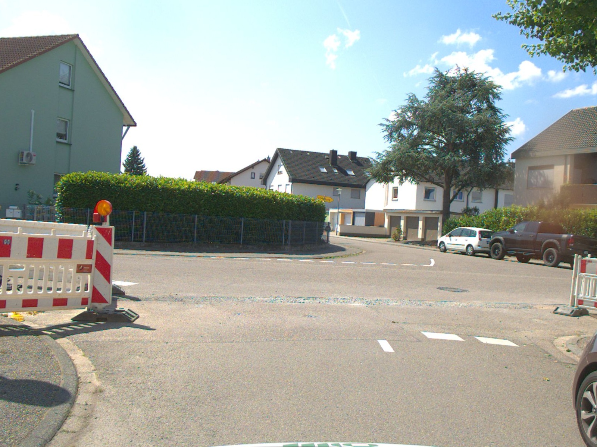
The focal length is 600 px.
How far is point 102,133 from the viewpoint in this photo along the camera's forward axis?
112 feet

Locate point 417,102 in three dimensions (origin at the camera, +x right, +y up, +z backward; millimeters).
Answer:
(8873, 8617, -44871)

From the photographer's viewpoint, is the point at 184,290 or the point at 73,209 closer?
the point at 184,290

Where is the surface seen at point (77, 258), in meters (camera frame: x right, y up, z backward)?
(-2.95, -0.45, -8.06)

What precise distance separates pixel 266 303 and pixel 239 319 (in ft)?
5.75

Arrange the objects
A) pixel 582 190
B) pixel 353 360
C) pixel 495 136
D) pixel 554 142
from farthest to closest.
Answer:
pixel 495 136 > pixel 554 142 > pixel 582 190 > pixel 353 360

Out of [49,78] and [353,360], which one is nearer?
[353,360]

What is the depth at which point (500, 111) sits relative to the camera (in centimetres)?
4531

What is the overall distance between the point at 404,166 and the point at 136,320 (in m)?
41.9

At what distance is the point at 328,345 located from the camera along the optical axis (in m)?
7.19

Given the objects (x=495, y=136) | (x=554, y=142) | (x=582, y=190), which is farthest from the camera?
(x=495, y=136)

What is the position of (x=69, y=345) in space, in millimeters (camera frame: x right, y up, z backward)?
(-2697, -1368, -7117)

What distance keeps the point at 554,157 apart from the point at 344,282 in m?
32.3

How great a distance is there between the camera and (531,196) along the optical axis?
141 feet

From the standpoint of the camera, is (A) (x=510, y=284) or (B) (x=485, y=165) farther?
(B) (x=485, y=165)

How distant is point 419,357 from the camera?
22.6 ft

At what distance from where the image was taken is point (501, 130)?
151ft

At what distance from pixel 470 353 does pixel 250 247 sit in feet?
58.6

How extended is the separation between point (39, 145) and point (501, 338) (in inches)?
1049

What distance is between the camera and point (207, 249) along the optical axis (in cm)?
2288

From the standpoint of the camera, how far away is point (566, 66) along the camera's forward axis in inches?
334

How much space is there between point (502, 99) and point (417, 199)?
853 inches

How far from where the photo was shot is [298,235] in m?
28.1
